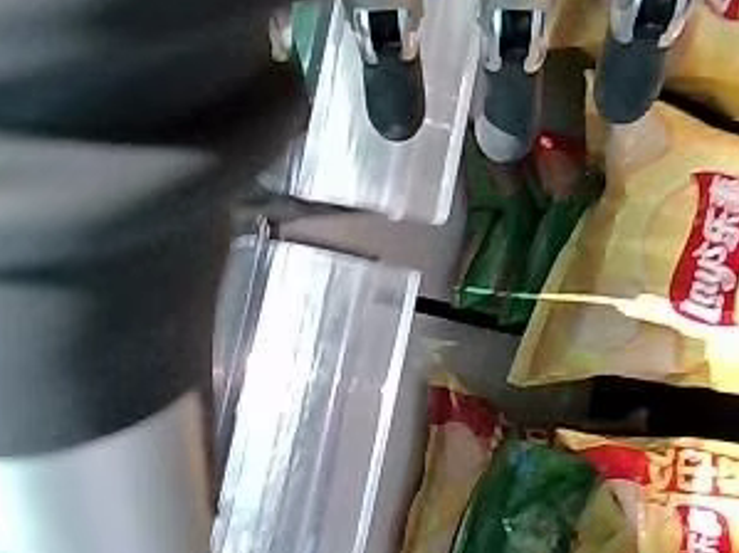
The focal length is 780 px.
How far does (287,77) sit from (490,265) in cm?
49.9

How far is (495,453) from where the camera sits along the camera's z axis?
0.539m

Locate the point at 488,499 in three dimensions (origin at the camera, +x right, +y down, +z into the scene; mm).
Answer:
(82, 154, 527)

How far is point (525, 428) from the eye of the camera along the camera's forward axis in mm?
549

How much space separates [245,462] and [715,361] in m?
0.339

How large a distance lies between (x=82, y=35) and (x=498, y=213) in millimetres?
530

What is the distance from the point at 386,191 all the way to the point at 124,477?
0.493ft

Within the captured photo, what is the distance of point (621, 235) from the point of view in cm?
45.2

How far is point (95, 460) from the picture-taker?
0.060 meters

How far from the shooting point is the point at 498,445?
0.541 metres

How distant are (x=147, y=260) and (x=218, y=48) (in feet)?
0.051

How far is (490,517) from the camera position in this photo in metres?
0.522

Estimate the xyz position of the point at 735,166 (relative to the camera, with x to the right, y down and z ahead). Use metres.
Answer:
(0.212, -0.063, 0.451)

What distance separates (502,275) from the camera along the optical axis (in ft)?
1.784

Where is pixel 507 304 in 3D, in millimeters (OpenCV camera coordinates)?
(97, 20, 539)

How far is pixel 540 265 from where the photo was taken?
519 millimetres

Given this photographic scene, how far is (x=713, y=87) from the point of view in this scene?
0.512 meters
